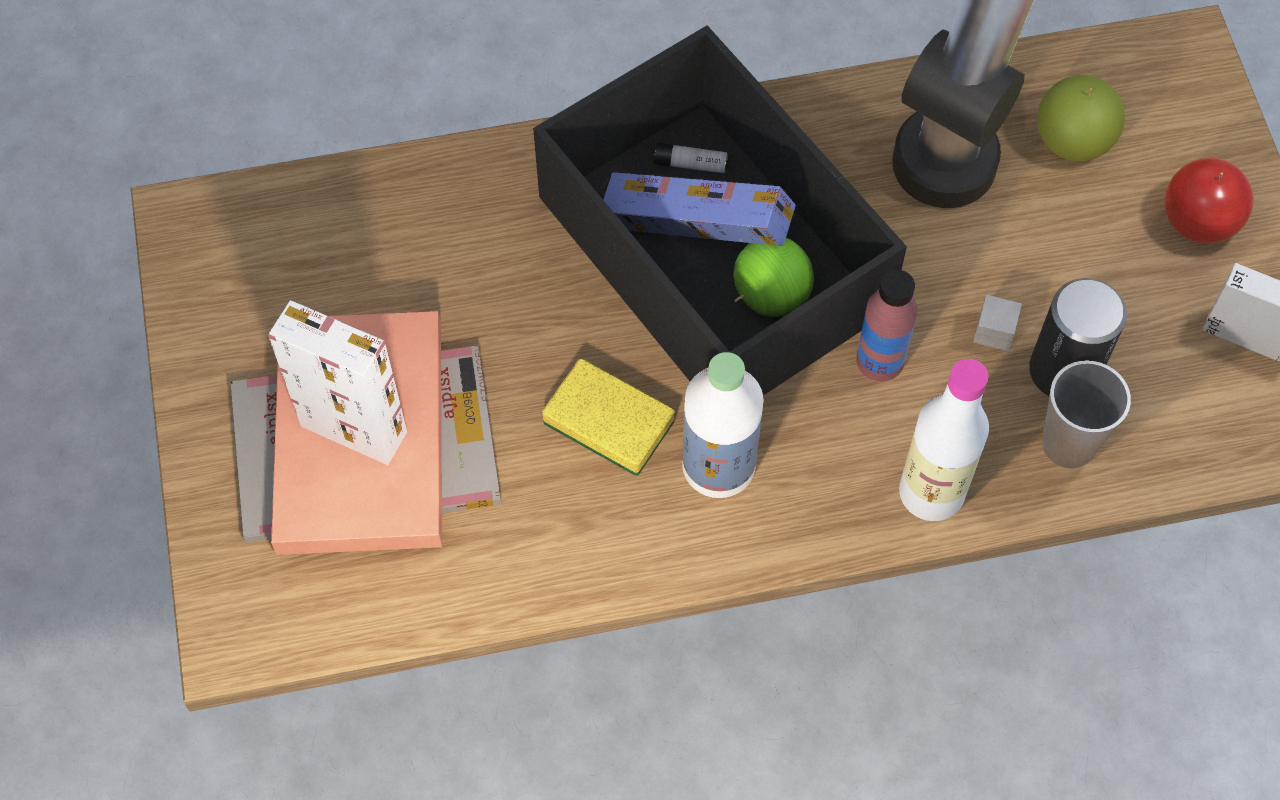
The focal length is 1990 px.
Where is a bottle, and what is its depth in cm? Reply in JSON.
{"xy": [721, 427], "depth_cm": 167.5}
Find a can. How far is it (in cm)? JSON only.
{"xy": [1077, 329], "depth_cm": 173.7}
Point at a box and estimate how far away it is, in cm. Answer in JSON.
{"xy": [701, 208], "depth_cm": 182.8}
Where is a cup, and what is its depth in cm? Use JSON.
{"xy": [1085, 406], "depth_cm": 180.2}
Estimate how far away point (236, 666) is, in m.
1.730
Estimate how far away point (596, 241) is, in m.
1.860
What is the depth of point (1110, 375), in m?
1.749
